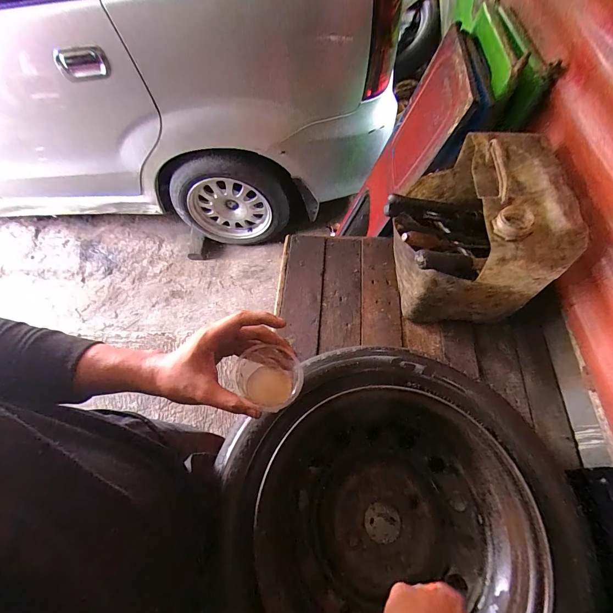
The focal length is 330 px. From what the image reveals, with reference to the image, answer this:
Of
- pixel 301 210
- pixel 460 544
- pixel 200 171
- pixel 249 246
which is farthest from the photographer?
pixel 249 246

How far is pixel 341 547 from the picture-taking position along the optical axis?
519mm

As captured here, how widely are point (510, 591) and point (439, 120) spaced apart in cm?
90.4

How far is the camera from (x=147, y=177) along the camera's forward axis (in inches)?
58.24

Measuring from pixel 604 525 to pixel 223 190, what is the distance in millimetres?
1566

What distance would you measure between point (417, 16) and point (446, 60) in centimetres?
167.5

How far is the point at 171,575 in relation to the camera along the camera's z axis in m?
0.425

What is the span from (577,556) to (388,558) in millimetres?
251

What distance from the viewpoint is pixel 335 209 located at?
1643 mm

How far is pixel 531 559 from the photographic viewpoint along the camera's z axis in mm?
436

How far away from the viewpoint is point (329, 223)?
5.567 ft

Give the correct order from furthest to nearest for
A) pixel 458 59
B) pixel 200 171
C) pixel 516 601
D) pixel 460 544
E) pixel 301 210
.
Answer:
pixel 301 210 > pixel 200 171 > pixel 458 59 > pixel 460 544 > pixel 516 601

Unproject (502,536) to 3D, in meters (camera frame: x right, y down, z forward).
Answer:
(0.286, 0.334, 0.484)

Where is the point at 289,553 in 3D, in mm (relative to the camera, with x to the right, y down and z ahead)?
(-25, 364, 488)

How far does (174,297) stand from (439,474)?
4.827ft

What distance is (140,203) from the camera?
62.51 inches

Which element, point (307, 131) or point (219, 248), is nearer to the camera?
point (307, 131)

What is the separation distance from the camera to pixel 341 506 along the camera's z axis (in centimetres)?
54.0

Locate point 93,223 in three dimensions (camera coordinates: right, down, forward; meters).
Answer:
(-1.211, -0.469, 1.886)

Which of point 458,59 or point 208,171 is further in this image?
point 208,171

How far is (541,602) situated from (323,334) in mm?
538

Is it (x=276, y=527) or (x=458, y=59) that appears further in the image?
(x=458, y=59)

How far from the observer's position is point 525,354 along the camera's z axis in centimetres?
73.7
